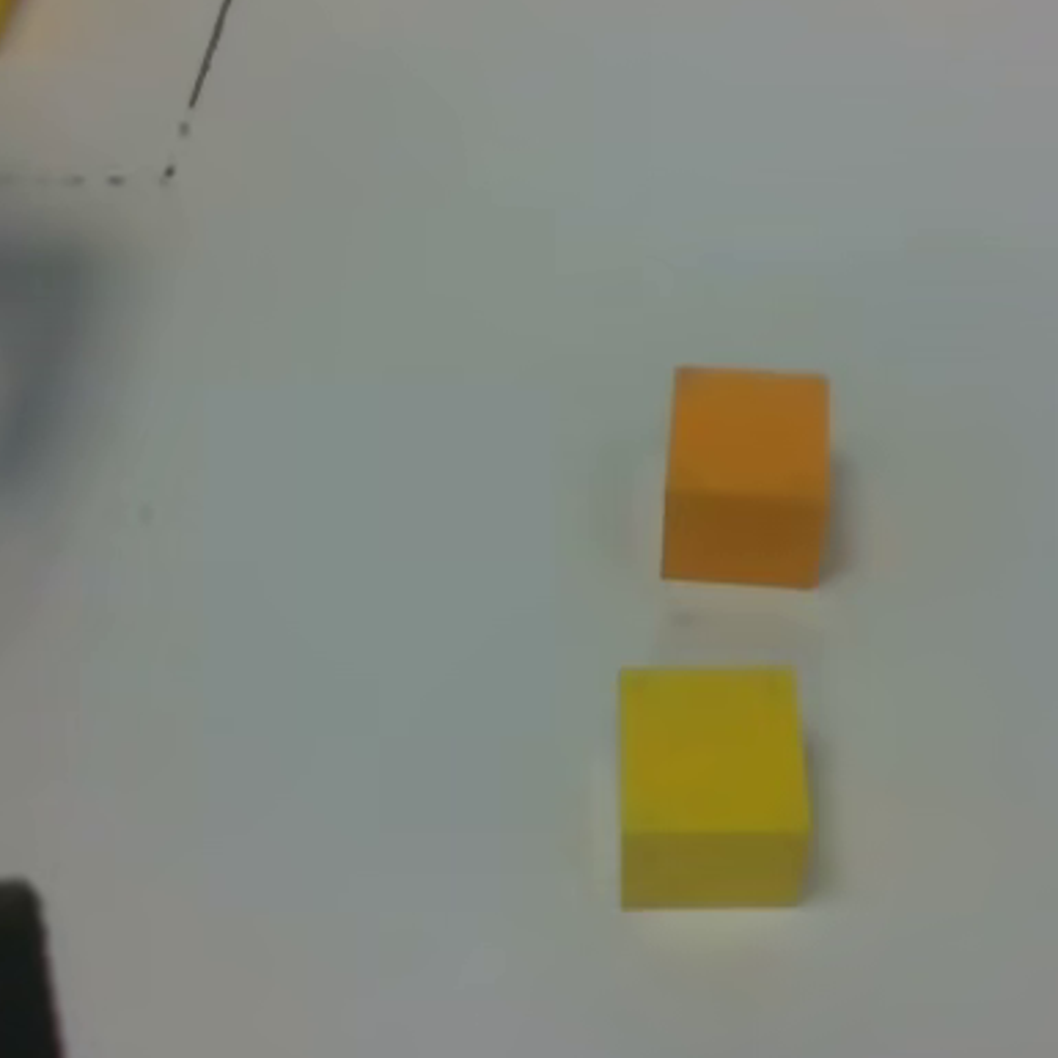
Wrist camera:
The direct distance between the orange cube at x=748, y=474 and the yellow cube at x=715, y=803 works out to 3.5 inches.
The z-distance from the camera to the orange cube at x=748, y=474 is 15.8 inches.
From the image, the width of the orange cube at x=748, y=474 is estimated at 1.5 inches.
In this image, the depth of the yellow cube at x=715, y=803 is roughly 13.8 inches.
